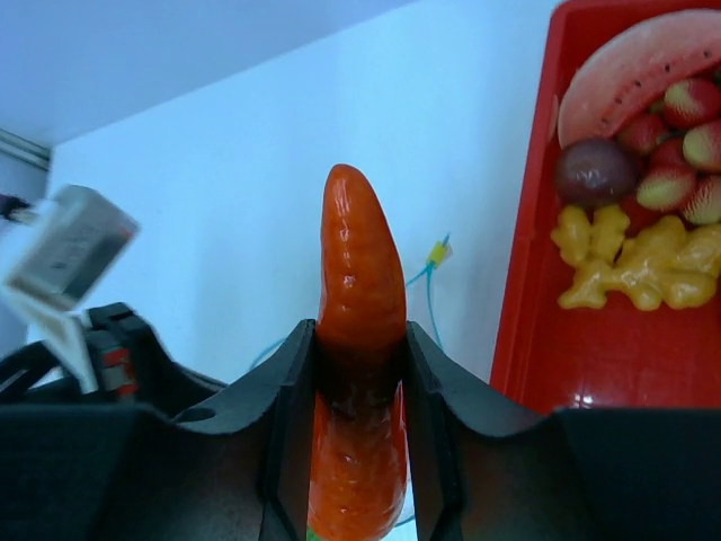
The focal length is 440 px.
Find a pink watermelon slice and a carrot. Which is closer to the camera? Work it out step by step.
Pink watermelon slice: pixel (674, 45), depth ≈ 34.5 cm
Carrot: pixel (358, 462), depth ≈ 12.6 cm
Depths: 12.6 < 34.5
Closer: carrot
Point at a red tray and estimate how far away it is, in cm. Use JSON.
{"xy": [614, 355], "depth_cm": 36.5}
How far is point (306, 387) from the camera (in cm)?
9.0
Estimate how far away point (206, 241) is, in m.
0.58
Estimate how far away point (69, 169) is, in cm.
74.0
